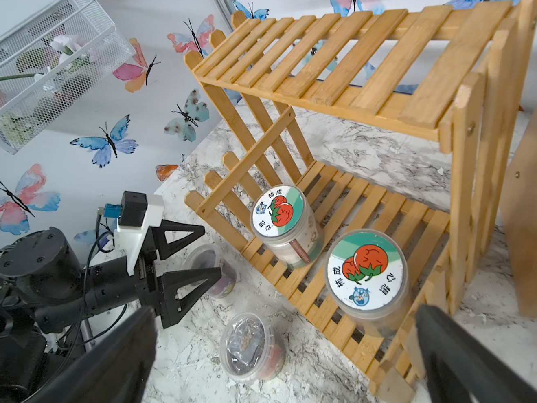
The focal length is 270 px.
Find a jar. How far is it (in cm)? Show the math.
Pixel: (287, 229)
Endpoints: (261, 195), (318, 255)
Apparent size = √((318 − 261)² + (255 − 195)²) = 83 px
Real size ≈ 11.4 cm
Depth = focal length × real size / apparent size = 270 × 11.4 / 83 = 37.1 cm
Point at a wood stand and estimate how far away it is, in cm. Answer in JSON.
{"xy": [461, 110], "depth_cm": 12.2}
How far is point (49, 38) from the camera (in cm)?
49.9
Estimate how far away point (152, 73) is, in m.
0.719
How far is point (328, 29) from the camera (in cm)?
24.7
